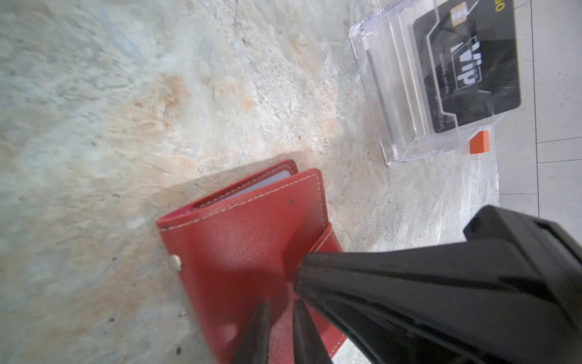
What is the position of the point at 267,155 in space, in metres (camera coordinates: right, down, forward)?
(-0.008, -0.019, 0.111)

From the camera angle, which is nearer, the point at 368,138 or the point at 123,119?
the point at 123,119

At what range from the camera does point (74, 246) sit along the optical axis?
69 mm

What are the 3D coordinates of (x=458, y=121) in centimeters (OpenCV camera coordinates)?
(14.6, -5.5, 16.7)

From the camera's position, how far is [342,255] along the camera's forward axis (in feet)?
0.321

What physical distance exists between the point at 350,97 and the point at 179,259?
0.150 m

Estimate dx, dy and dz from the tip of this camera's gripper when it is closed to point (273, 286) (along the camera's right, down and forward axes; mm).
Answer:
(-3, -7, 7)

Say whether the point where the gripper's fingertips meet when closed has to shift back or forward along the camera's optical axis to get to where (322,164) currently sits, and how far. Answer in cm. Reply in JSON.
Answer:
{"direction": "forward", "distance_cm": 4.1}

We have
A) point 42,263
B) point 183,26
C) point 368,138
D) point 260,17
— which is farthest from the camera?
point 368,138

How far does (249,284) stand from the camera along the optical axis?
93 mm

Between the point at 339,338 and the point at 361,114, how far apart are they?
0.149 metres

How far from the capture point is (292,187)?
10.7 cm

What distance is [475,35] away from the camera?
147 mm

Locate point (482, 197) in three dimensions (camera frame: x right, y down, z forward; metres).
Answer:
(0.349, 0.007, 0.349)

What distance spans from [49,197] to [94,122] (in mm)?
27

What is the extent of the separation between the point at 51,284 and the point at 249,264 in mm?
67

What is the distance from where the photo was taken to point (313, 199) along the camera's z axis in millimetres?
117

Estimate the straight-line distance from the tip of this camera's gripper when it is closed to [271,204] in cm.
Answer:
4.6

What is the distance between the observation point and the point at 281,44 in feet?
0.388

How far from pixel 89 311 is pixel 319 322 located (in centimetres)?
10.3

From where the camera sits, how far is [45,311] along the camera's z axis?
0.065 meters

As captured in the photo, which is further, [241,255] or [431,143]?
[431,143]

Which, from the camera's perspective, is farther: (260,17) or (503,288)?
(260,17)

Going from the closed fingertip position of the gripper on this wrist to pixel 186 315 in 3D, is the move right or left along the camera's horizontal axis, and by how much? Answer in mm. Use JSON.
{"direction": "left", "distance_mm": 40}

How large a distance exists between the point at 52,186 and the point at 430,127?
0.777ft

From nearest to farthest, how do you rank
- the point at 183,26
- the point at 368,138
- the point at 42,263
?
the point at 42,263 → the point at 183,26 → the point at 368,138

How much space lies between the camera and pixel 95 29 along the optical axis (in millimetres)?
73
